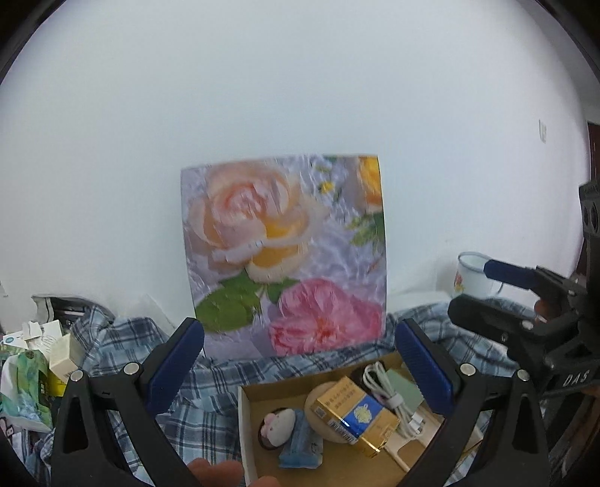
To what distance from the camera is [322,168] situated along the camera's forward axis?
31.5 cm

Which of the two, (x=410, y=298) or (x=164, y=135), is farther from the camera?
(x=410, y=298)

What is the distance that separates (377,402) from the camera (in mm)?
198

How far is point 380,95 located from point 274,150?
228mm

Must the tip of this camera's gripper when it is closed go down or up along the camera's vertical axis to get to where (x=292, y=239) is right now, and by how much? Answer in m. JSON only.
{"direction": "up", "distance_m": 0.053}

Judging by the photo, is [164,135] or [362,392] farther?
[164,135]

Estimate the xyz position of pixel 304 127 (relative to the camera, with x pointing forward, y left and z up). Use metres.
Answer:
(0.332, -0.007, 0.201)

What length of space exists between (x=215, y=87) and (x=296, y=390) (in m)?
0.46

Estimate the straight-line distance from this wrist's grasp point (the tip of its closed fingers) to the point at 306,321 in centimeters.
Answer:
21.2

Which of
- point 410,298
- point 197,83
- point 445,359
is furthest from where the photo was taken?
point 410,298

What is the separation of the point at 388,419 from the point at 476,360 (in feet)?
0.64

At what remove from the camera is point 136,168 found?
0.29m

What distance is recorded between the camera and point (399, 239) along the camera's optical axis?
1.449 feet

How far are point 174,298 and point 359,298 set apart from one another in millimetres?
327

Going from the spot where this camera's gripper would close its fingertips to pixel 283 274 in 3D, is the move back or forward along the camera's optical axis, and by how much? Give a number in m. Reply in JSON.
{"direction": "forward", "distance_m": 0.191}

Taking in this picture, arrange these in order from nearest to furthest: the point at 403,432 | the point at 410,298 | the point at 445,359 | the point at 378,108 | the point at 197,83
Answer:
the point at 445,359 → the point at 403,432 → the point at 197,83 → the point at 378,108 → the point at 410,298

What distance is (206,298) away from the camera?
311 mm

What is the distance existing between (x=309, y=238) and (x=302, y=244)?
0.01 metres

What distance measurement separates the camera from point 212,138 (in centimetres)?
30.8

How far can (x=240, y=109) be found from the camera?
30.1 cm

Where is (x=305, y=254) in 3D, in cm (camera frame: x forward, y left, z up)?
(32.3, -0.8, -0.3)

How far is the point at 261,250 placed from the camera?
315 millimetres

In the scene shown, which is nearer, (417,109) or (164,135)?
(164,135)

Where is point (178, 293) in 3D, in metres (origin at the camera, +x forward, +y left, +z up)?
(0.377, 0.224, -0.076)

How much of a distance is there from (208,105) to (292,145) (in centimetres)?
15.4

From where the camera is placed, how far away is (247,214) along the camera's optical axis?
0.31 metres

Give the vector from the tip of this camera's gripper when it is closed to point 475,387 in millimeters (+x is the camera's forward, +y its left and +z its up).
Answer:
(-79, -61, -12)
